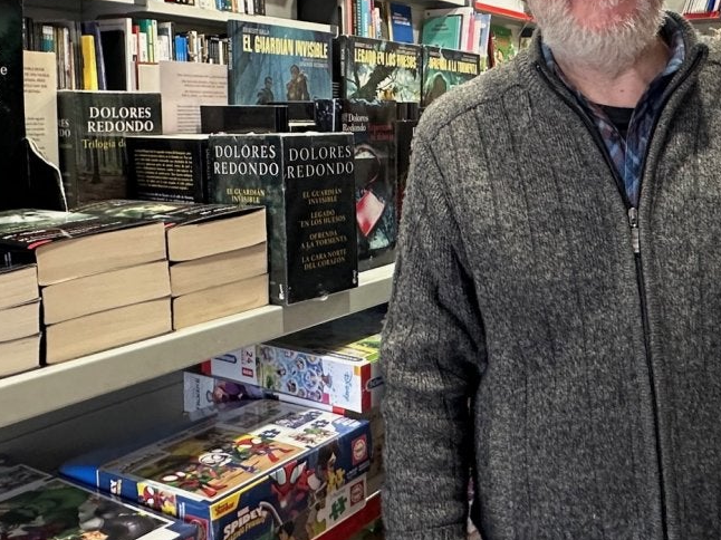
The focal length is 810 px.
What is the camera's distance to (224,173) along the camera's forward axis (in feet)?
4.07

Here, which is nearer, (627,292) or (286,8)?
(627,292)

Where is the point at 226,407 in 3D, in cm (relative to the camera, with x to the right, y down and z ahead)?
(-24, 24, 154)

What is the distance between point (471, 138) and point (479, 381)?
0.36 metres

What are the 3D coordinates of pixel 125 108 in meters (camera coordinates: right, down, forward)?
(-0.38, -0.27, 1.37)

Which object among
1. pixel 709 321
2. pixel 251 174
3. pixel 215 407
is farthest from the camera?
pixel 215 407

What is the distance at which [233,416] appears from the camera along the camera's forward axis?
1.46 m

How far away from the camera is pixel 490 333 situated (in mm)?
1111

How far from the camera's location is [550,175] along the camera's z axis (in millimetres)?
1051

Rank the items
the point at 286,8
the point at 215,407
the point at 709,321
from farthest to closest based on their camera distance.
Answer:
the point at 286,8, the point at 215,407, the point at 709,321

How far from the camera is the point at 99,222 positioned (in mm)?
1049

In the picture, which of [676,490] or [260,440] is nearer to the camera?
[676,490]

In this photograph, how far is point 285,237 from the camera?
1.23 meters

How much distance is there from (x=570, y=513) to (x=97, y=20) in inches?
77.5

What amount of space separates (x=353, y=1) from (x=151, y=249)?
91.2 inches

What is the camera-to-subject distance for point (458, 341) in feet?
3.78

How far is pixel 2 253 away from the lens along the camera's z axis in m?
0.97

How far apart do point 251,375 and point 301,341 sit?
0.11m

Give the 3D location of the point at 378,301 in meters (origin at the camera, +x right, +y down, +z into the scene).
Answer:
(0.04, 0.05, 1.43)

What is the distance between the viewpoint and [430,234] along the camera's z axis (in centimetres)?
113

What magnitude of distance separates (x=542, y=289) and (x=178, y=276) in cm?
49

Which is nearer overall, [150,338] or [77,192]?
[150,338]

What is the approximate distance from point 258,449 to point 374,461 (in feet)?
0.70
